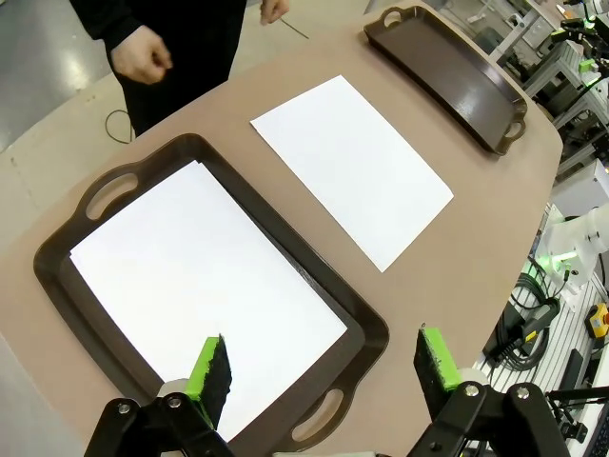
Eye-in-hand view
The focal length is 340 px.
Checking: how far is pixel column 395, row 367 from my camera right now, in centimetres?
about 44.3 centimetres
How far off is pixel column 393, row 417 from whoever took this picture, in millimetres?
about 421 millimetres
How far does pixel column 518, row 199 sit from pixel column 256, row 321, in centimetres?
about 57.5 centimetres
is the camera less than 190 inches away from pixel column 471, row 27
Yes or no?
yes
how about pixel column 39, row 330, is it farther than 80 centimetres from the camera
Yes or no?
no
